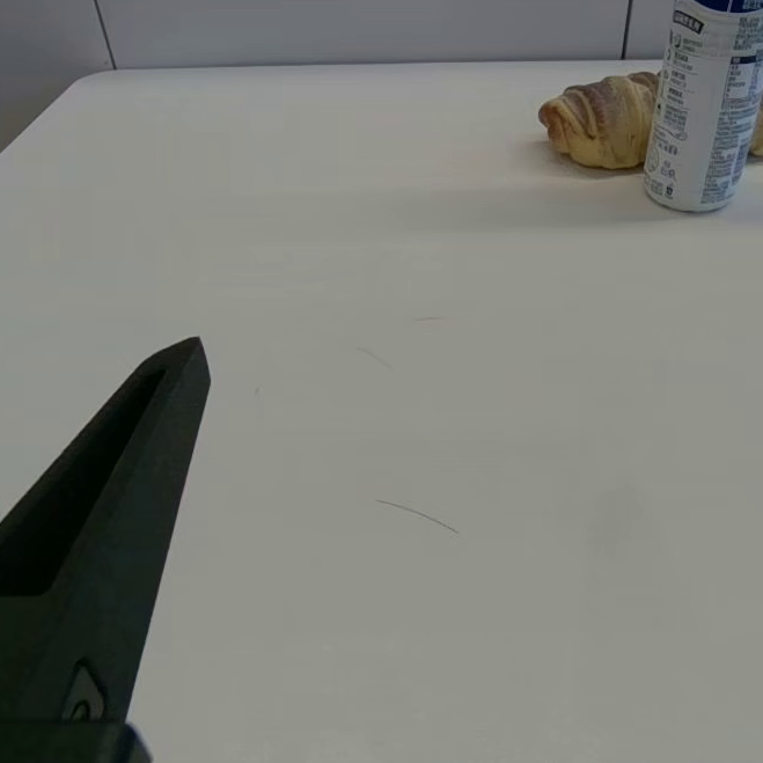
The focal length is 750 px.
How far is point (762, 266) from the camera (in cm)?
35.6
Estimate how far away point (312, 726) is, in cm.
19.5
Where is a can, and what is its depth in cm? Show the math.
Location: (732, 83)
Endpoints: (661, 72), (762, 92)
Apparent size = sqrt((762 - 661)^2 + (92 - 72)^2) = 103 px
Real size ≈ 4.8 cm
Distance from the camera = focal length * real size / apparent size = 750 * 4.8 / 103 = 35.0 cm
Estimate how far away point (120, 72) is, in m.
0.583
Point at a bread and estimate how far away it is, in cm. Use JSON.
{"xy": [598, 116], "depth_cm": 41.1}
